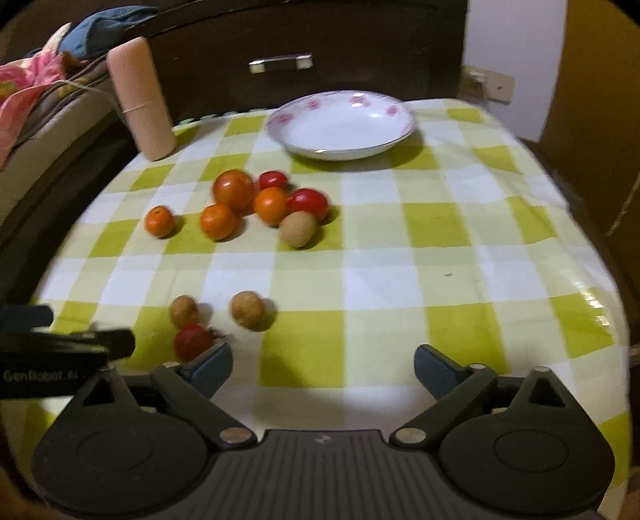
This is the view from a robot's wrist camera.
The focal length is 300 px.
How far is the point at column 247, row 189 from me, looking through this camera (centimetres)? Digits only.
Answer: 26.0
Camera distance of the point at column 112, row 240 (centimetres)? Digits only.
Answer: 26.9
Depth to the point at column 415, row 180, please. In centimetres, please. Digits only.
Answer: 29.0
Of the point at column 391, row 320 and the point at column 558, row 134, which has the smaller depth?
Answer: point at column 391, row 320
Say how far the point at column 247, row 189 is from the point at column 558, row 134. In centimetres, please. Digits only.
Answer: 91.9
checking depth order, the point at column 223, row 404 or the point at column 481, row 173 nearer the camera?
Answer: point at column 223, row 404
